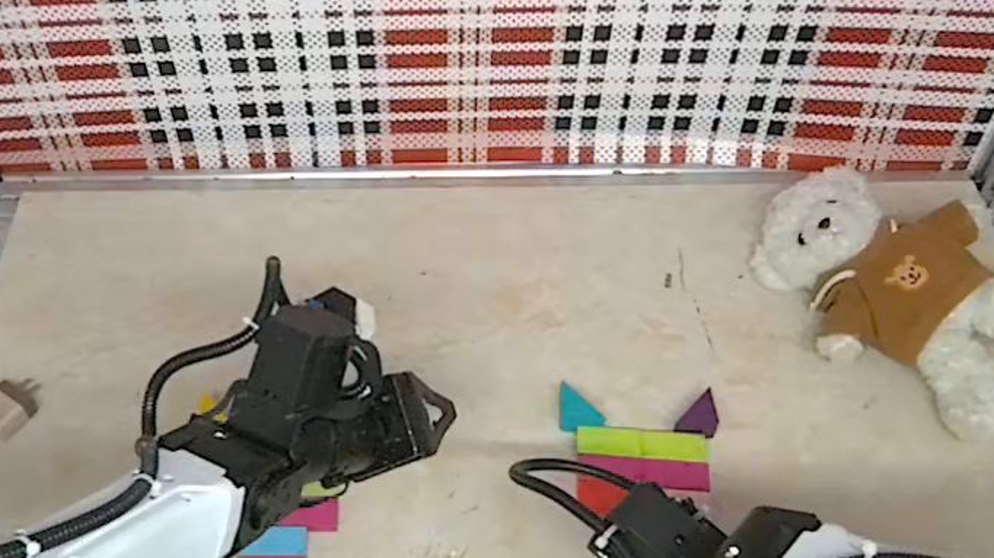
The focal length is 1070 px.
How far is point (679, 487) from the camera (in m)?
0.979
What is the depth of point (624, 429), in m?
1.022
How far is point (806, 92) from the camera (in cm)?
121.4
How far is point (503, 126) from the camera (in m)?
1.265
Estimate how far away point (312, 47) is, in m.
1.153
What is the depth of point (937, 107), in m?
1.211
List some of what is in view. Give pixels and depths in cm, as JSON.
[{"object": "small brown white object", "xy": [6, 408], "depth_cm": 101.3}]
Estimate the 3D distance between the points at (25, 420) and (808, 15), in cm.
89.8
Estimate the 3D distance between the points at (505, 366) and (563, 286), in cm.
12.4
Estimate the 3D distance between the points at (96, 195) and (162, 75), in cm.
17.4
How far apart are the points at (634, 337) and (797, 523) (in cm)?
45.9
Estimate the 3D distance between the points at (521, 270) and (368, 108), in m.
0.268
